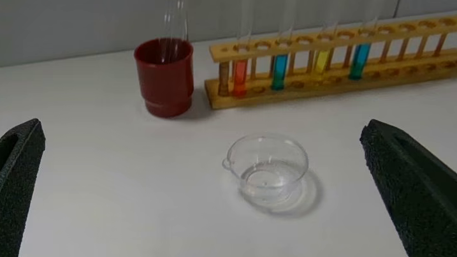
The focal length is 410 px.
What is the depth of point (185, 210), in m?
0.451
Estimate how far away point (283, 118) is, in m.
0.553
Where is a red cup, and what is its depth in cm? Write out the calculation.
Position in the image: (165, 78)
Opposite edges: (163, 39), (164, 117)
Span in the image = √((164 − 163)² + (117 − 39)²) = 78 px
True span ≈ 11.1 cm
Depth = focal length × true span ÷ span in the image = 410 × 11.1 ÷ 78 = 58.3 cm
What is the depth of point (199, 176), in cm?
48.7
